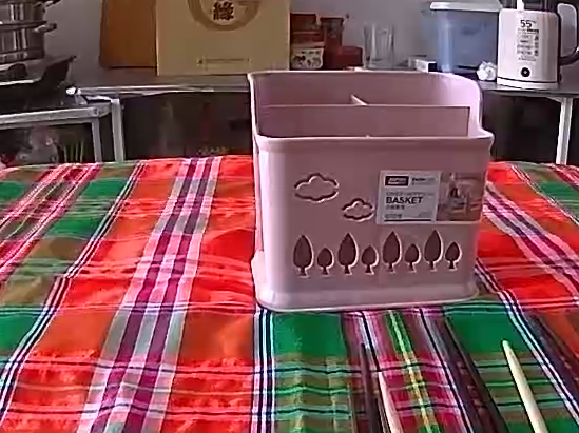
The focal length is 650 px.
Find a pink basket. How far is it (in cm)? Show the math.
Location: (370, 163)
Edges: (256, 191), (483, 188)
Size in pixels = sqrt((483 - 256)^2 + (191 - 188)^2) = 227 px
True size ≈ 14.0 cm
Depth = focal length * true size / size in pixels = 650 * 14.0 / 227 = 40.1 cm
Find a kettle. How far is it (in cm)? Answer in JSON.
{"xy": [528, 25], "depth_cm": 125.7}
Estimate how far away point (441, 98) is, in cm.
44.6
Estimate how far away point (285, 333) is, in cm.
36.9
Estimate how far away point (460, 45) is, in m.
1.496
